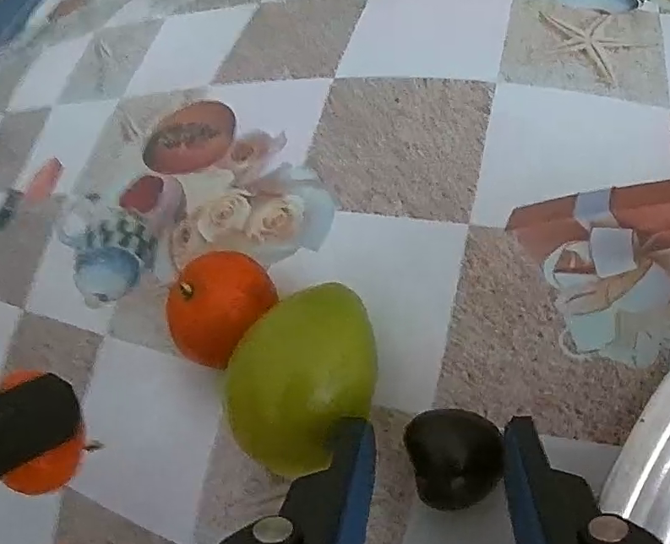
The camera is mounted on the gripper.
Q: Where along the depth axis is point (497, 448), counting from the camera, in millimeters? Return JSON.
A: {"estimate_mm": 120}
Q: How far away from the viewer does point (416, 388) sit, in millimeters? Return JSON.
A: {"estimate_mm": 146}
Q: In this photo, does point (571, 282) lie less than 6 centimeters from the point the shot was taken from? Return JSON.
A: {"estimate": false}
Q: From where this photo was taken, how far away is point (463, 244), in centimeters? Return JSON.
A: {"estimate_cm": 15.9}
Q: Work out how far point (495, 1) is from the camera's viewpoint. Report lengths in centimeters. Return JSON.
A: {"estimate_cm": 20.1}
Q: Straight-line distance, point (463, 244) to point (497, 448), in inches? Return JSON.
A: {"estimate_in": 2.6}
